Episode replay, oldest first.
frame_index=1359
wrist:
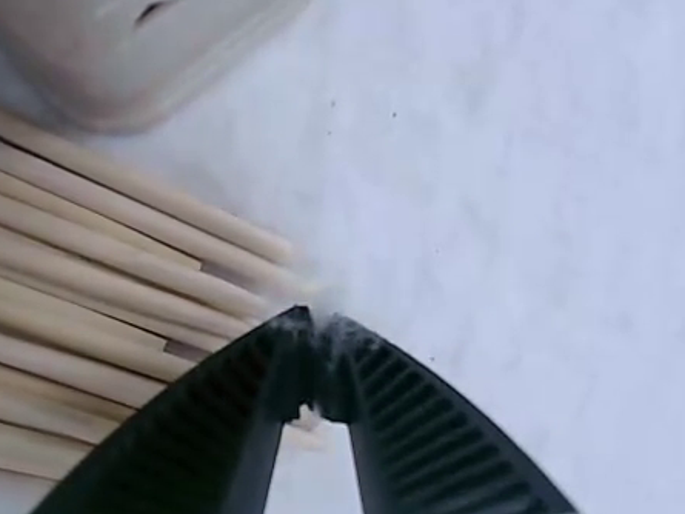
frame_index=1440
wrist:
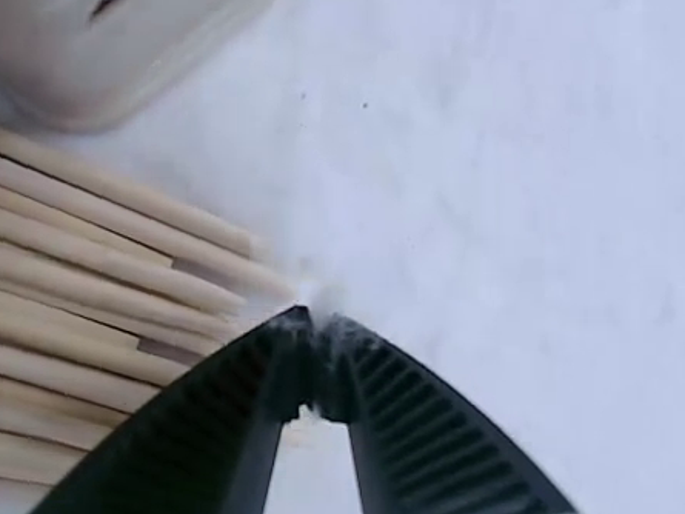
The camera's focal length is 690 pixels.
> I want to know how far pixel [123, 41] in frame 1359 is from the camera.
114 millimeters.
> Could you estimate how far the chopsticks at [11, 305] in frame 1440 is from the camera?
148 millimeters.
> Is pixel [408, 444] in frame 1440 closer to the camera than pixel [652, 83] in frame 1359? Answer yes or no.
Yes.
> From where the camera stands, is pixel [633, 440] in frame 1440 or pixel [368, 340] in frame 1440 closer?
Pixel [368, 340] in frame 1440.
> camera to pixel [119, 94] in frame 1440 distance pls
151 millimeters.
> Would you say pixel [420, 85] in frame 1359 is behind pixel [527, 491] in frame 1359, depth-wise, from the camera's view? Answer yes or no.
Yes.
